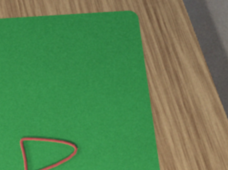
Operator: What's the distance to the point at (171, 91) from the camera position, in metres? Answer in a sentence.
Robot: The point at (171, 91) sits 0.450 metres from the camera.
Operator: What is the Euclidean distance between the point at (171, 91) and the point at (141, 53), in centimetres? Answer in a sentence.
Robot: The actual distance between the point at (171, 91) and the point at (141, 53) is close to 9.0 centimetres.
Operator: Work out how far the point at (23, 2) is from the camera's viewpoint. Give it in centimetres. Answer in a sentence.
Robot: The point at (23, 2) lies at roughly 49.3 centimetres from the camera.
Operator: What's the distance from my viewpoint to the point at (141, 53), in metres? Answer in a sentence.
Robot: The distance between the lens and the point at (141, 53) is 0.470 metres.
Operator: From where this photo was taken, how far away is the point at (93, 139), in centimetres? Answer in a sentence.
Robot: Looking through the camera, the point at (93, 139) is about 41.8 centimetres away.
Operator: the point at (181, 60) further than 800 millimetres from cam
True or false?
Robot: False
